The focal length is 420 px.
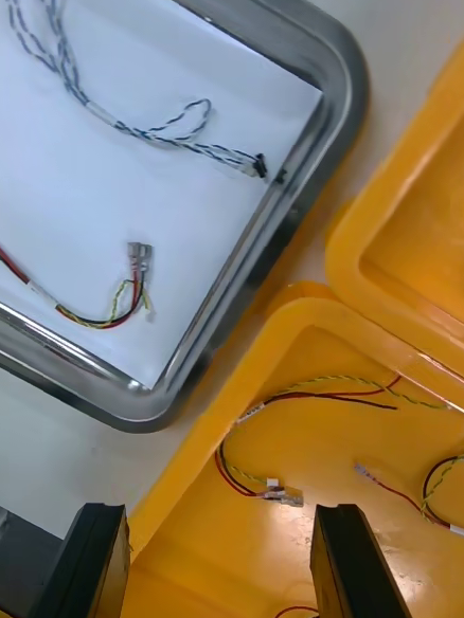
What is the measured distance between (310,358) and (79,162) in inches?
7.45

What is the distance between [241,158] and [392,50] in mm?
97

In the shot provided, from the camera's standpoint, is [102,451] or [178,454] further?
[102,451]

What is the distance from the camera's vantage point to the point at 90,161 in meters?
0.248

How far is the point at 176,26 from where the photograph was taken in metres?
0.224

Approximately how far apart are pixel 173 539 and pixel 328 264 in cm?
26.5

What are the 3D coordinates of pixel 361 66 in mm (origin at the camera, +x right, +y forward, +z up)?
(61, 196, 114)

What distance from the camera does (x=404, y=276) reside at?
0.257 m

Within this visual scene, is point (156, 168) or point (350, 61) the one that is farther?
point (156, 168)

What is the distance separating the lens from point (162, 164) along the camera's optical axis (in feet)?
0.805

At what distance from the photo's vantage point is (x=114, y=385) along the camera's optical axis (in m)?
0.281

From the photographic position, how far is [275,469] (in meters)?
0.304

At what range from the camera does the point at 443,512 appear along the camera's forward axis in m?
0.304

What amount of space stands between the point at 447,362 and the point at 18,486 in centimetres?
33.2

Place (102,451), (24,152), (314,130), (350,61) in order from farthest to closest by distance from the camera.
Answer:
(102,451) → (24,152) → (314,130) → (350,61)

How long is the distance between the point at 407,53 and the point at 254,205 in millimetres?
112

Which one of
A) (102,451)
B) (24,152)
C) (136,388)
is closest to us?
(24,152)

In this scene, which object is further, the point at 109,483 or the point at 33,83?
the point at 109,483

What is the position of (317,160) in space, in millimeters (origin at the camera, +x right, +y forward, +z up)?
(43, 212, 75)

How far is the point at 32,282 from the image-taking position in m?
0.274

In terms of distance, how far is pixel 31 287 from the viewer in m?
0.275

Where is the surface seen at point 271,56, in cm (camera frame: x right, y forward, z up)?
(2.1, 22.3, 13.4)
